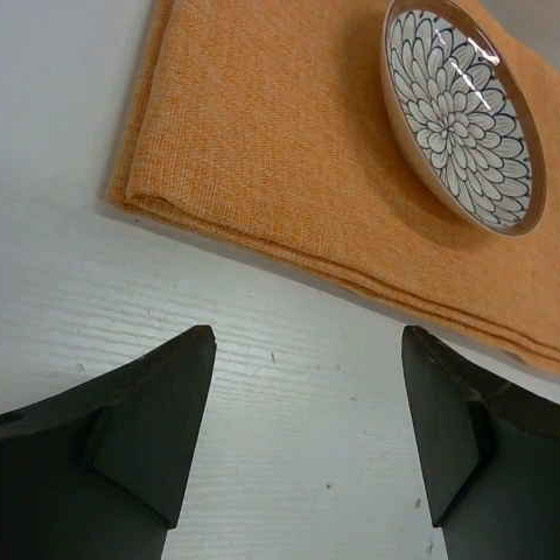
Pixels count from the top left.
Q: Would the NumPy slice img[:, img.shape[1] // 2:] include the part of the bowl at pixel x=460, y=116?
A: Yes.
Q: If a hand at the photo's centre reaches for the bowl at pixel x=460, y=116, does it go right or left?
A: Right.
